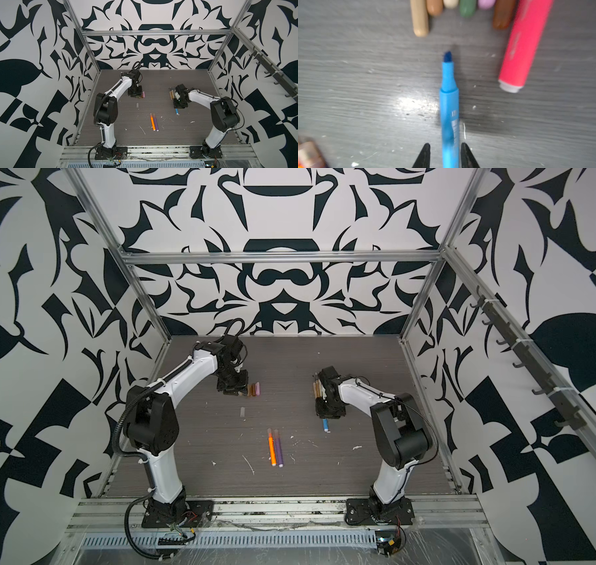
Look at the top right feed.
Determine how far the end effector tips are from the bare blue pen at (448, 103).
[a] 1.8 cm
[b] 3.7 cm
[b] 3.7 cm
